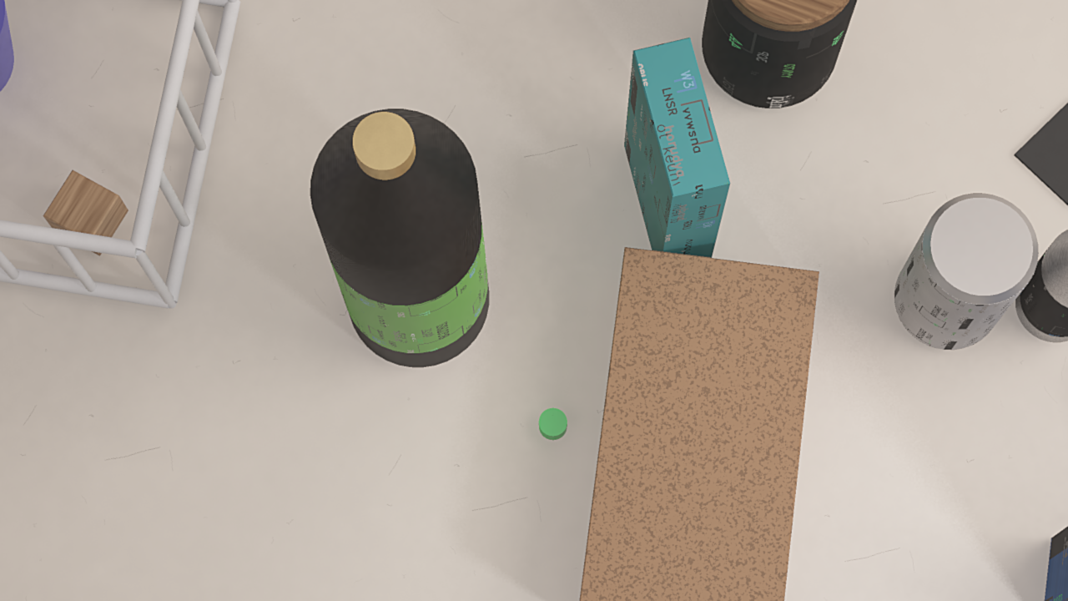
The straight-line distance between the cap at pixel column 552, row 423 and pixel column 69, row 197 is thirty-three centimetres.
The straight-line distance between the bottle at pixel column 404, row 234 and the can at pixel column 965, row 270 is thirty-four centimetres.
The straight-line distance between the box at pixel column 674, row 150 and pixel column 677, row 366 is fifteen centimetres.
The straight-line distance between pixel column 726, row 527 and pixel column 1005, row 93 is thirty-five centimetres.
